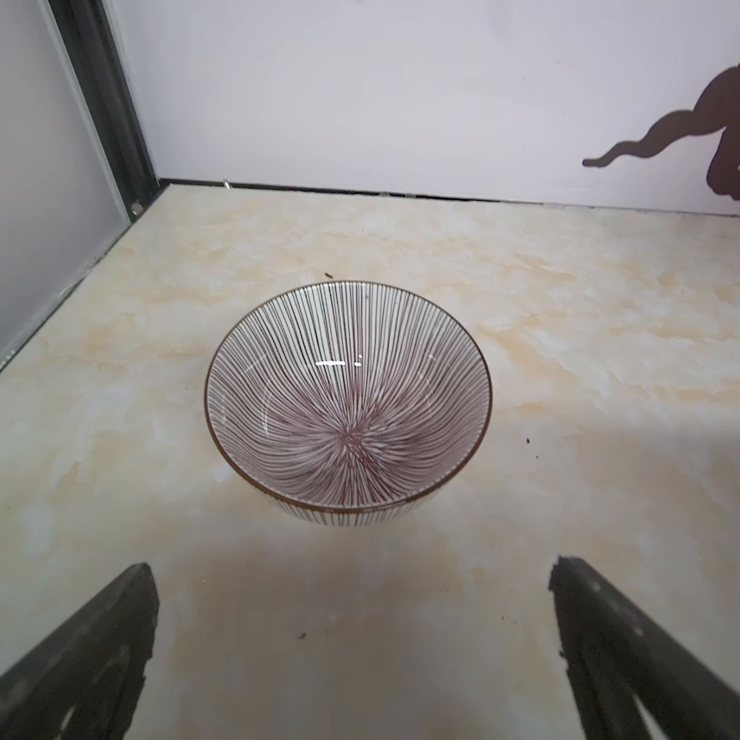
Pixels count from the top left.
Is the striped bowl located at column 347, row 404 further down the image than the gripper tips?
no
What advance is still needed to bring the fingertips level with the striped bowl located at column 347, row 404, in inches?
4.4 inches
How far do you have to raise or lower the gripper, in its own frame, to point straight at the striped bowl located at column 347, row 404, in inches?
1.0 inches down
